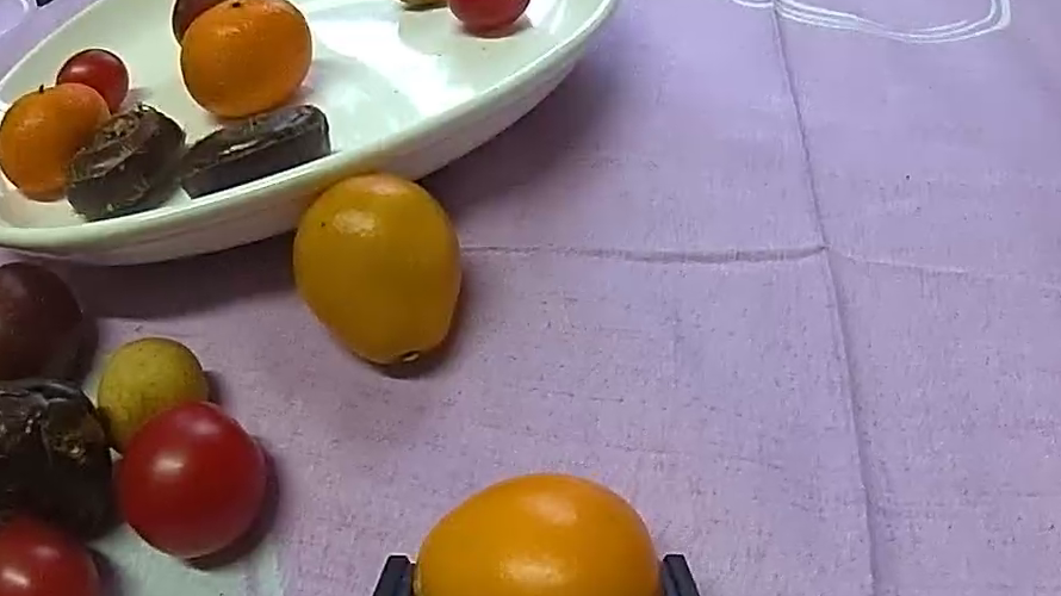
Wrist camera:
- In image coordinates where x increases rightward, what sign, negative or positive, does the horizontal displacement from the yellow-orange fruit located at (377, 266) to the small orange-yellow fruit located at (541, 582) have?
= positive
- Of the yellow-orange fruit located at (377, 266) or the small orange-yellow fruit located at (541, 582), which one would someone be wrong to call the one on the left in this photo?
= the small orange-yellow fruit
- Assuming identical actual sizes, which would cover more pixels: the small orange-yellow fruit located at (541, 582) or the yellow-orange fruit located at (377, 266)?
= the small orange-yellow fruit
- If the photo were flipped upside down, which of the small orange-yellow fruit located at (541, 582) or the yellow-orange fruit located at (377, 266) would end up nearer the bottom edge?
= the yellow-orange fruit
